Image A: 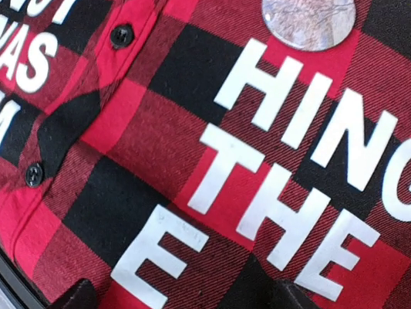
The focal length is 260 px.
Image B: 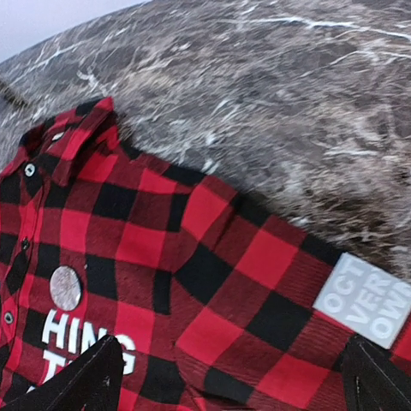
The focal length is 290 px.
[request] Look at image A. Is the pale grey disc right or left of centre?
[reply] Right
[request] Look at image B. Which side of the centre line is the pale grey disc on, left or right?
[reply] Left
